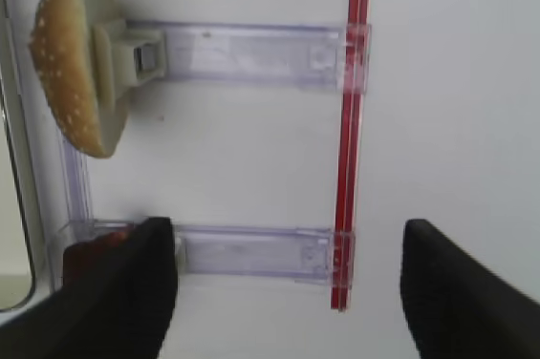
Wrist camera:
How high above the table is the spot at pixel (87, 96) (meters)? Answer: 0.081
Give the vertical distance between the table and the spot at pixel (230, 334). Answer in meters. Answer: 0.000
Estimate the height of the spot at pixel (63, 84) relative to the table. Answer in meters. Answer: 0.080
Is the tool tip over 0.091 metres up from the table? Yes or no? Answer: Yes
